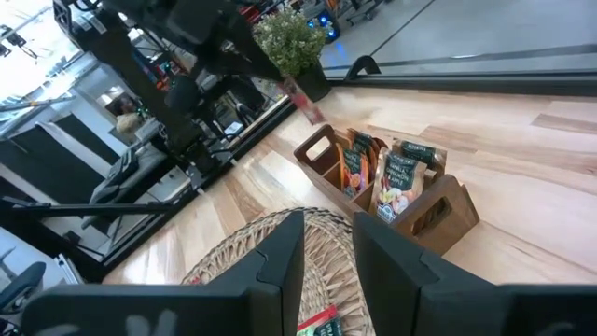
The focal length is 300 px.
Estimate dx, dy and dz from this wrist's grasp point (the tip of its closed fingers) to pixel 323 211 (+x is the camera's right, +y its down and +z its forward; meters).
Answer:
(0.021, 0.037, 0.296)

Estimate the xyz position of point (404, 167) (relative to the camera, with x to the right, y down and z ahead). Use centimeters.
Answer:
(9.1, -0.2, 26.4)

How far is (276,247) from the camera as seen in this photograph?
7.6 centimetres

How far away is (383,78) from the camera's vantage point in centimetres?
57.1

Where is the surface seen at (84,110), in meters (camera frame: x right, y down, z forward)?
(-2.807, -0.768, 3.917)

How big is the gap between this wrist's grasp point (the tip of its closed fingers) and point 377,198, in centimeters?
20.1

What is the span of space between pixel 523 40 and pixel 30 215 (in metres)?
2.625

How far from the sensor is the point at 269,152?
0.684m

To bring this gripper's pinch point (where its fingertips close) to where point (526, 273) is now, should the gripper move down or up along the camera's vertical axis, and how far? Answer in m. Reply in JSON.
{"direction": "down", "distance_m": 0.056}

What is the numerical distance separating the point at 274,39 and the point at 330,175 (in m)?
0.386

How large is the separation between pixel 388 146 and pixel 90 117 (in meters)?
4.660

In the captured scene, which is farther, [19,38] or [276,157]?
[19,38]

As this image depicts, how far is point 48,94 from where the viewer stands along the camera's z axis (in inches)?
152.66

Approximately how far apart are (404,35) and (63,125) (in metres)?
4.184

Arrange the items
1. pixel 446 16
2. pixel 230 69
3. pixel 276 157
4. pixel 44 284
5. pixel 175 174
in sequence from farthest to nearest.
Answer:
pixel 446 16, pixel 44 284, pixel 175 174, pixel 276 157, pixel 230 69

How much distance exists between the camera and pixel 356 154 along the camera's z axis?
33.9 centimetres

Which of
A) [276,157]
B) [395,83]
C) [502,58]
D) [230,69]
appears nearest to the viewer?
[230,69]

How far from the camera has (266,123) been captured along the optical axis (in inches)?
31.16

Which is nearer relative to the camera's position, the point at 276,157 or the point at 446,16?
the point at 276,157

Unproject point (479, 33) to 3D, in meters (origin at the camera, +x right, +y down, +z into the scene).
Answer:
(1.445, -1.092, 2.406)

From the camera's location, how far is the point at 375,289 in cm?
8.3

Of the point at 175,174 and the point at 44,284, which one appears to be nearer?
the point at 175,174

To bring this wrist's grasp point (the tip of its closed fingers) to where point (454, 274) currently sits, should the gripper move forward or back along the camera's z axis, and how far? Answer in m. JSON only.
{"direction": "back", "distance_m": 0.047}

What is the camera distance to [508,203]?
0.265 meters

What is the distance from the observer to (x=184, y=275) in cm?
49.7

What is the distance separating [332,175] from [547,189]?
213 mm

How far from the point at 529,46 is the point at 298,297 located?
8.114 ft
